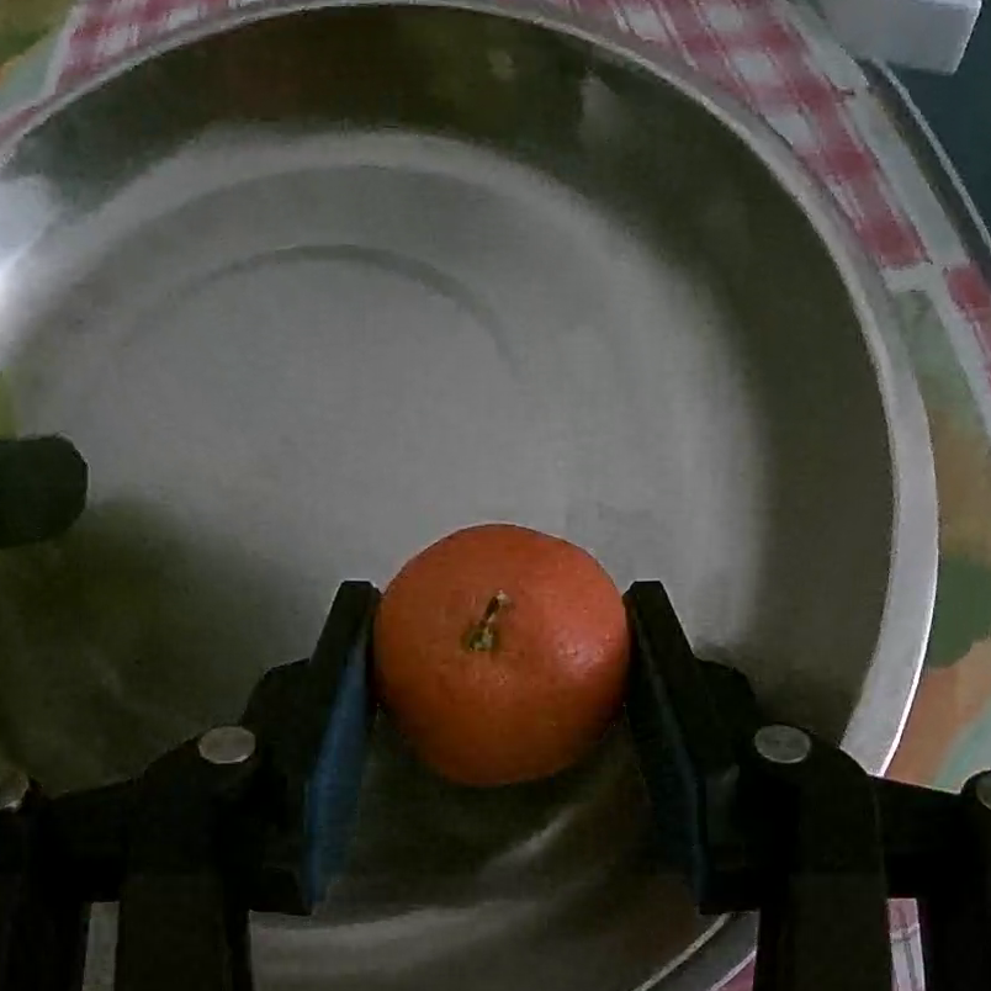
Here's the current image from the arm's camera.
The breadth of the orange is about 3.5 cm.
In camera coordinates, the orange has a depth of 9.6 cm.
